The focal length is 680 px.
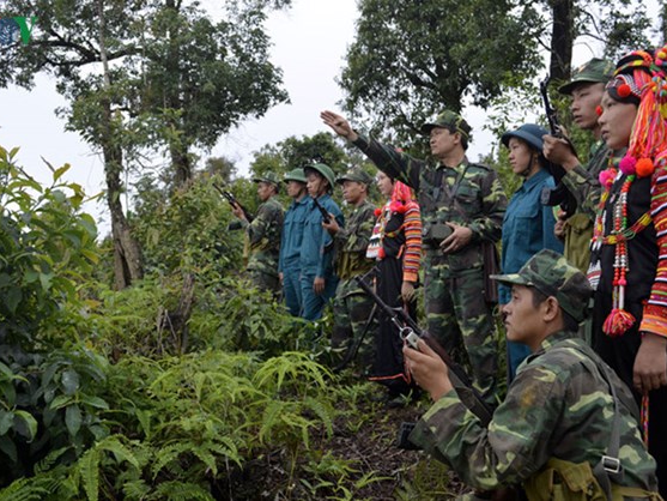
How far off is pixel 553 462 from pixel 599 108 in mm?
1951

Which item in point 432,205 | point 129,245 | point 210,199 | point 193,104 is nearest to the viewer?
point 432,205

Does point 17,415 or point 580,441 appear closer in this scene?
point 580,441

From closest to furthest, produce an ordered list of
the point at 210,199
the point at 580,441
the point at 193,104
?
1. the point at 580,441
2. the point at 210,199
3. the point at 193,104

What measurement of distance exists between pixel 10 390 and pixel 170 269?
4702 millimetres

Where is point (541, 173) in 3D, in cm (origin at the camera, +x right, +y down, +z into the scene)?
(135, -50, 436)

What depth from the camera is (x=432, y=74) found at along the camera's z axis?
2200cm

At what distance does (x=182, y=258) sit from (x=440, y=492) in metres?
4.14

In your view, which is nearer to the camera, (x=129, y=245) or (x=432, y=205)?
(x=432, y=205)

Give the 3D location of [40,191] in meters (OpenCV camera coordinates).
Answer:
(-1.45, -0.29, 3.35)

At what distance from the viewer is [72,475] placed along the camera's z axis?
9.87 ft

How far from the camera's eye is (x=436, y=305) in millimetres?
5028

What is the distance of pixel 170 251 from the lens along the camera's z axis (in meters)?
7.91

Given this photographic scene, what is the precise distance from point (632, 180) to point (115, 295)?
4185 millimetres

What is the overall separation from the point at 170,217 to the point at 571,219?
18.2 ft

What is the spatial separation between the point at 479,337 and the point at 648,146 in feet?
7.22

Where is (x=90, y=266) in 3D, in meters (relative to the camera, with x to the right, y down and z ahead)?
(-1.27, 0.08, 3.54)

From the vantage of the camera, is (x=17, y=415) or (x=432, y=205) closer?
(x=17, y=415)

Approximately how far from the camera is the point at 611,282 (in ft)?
9.53

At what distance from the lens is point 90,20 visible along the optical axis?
18.6 meters

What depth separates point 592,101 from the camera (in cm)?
356

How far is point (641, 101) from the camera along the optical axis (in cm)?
294

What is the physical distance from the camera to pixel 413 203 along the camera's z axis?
19.2ft
